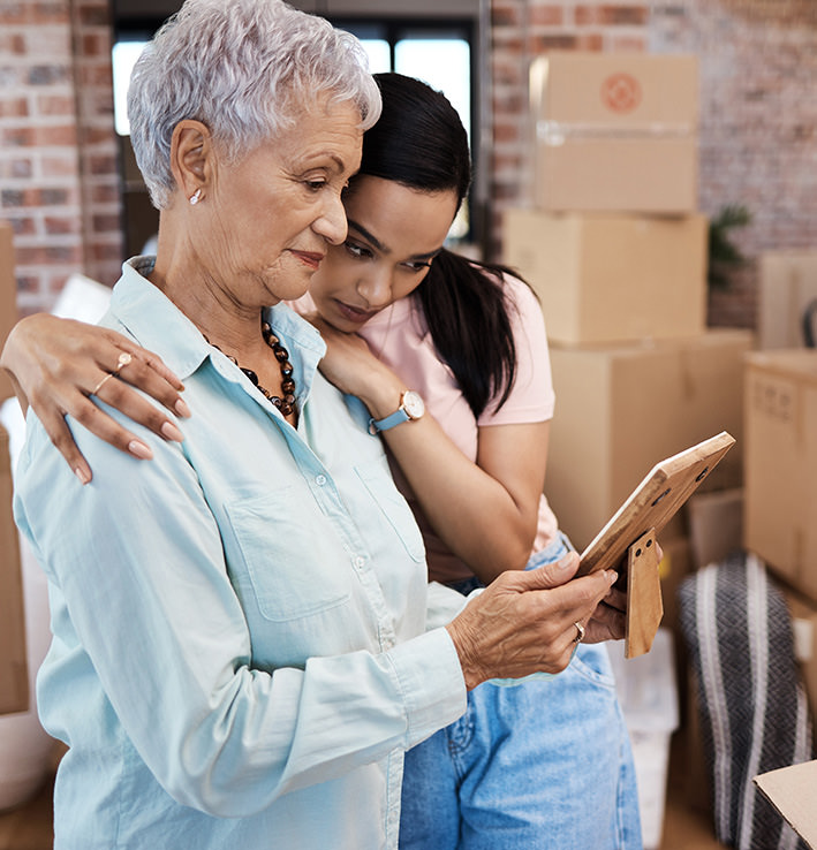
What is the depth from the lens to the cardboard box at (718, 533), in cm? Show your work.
Opposite edges: (715, 492), (715, 563)
Physical size across the view ≈ 19.3 cm
Size in the image = 563 - 492 = 71 px
Focal length ≈ 970 px
Distance from the camera = focal length · physical size / size in the image = 970 · 19.3 / 71 = 263.7 cm
